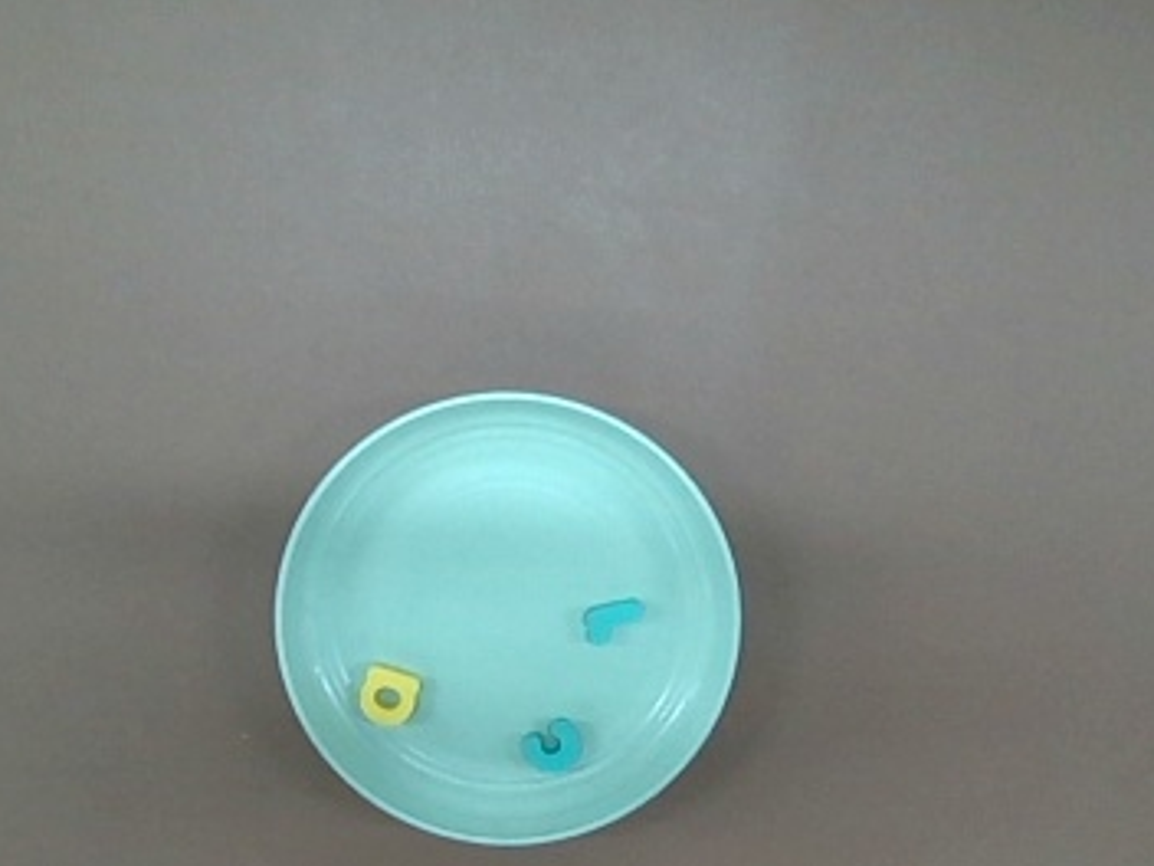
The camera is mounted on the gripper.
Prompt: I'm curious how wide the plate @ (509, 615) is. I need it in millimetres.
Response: 196

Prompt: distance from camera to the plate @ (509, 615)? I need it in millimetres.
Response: 558

